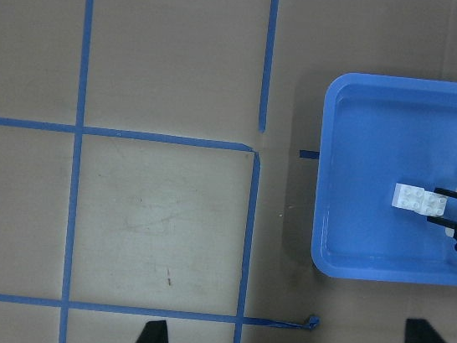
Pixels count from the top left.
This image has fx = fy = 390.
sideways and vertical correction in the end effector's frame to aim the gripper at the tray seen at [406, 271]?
7.2 in right, 3.9 in down
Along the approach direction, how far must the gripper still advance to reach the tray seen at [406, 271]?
Approximately 13.9 in
